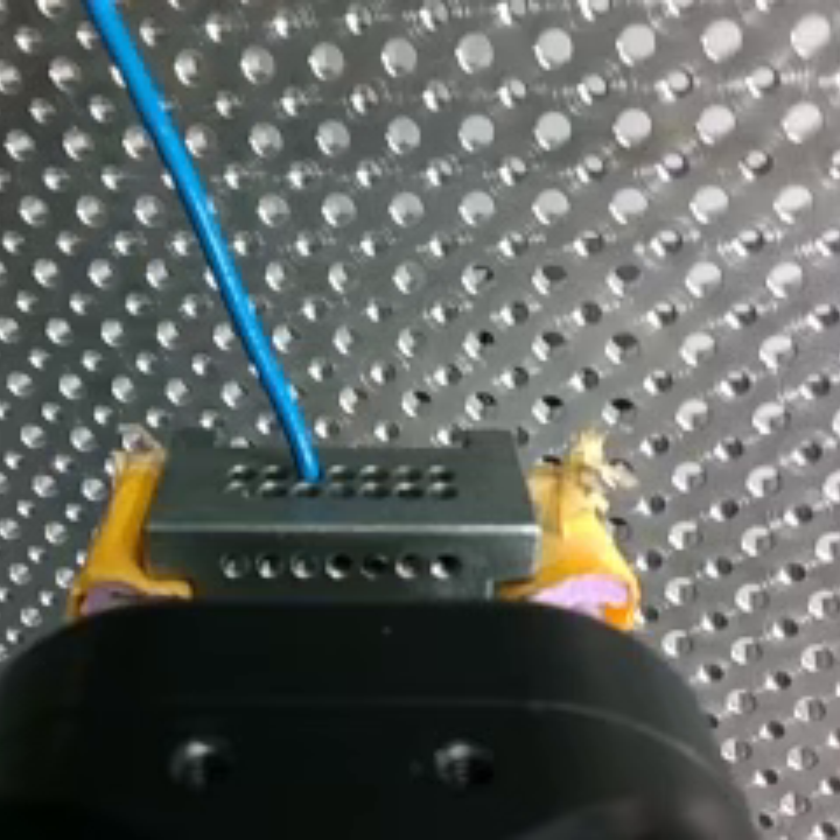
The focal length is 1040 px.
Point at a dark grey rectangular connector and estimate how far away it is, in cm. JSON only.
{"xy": [414, 526], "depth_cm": 11.6}
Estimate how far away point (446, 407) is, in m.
0.320
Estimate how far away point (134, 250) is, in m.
0.329
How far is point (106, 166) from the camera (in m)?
0.317
